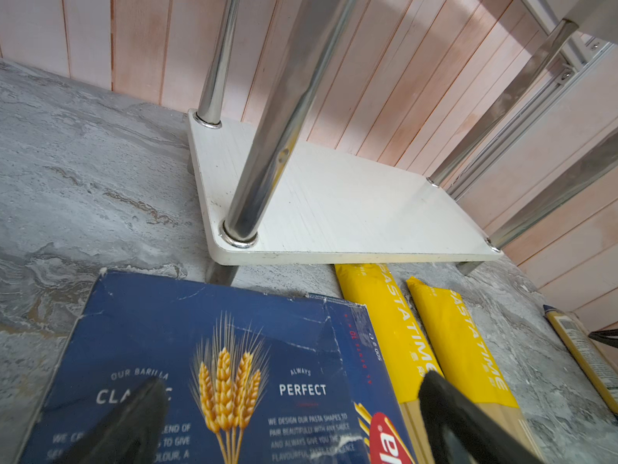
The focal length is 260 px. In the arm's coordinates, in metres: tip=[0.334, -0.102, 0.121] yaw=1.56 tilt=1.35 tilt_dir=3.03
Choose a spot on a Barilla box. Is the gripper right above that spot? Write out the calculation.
Barilla box: at (177, 341)
Where the gripper would land: (260, 417)
Offset right in the picture ≈ -0.044 m
Offset up in the picture ≈ 0.026 m
Picture right, in the arm's axes = (cos(yaw), sin(yaw)) = (cos(1.56), sin(1.56)) = (0.011, 1.000)
Picture up, in the arm's axes = (-sin(yaw), cos(yaw)) = (-1.000, 0.011)
Move = offset right × picture right + offset up × picture up = -0.044 × (0.011, 1.000) + 0.026 × (-1.000, 0.011) = (-0.026, -0.044) m
New position = tip + move = (0.334, -0.102) + (-0.026, -0.044) = (0.308, -0.146) m
Length of the move = √((-0.026)² + (-0.044)²) = 0.051 m
Lined up (within 0.02 m)? 0.051 ≥ 0.02, so no
